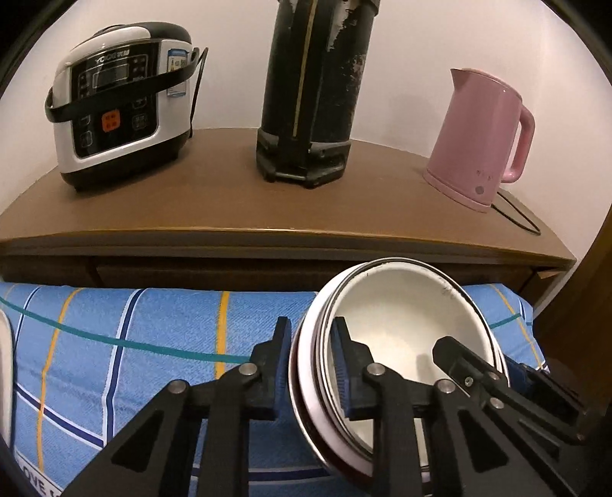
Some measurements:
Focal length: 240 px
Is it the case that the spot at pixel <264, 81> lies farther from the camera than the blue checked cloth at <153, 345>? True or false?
True
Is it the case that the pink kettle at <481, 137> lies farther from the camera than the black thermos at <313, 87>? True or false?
True
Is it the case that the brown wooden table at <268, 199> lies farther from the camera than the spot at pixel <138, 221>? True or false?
True
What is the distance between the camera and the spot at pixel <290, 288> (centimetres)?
21.0 centimetres
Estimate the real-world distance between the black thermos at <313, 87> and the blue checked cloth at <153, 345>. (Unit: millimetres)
240 millimetres
